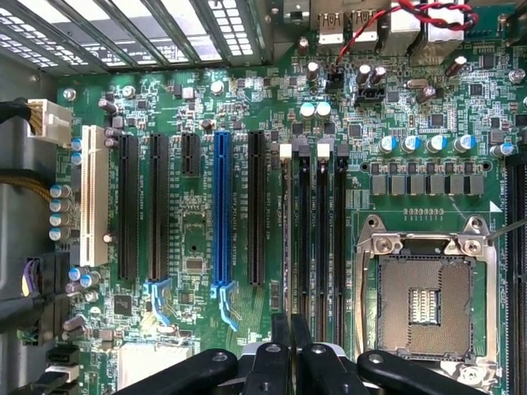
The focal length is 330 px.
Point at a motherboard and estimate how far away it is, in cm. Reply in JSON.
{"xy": [248, 193], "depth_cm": 19.2}
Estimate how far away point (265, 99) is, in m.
0.20
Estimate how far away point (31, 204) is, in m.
0.20
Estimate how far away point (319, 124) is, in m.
0.19
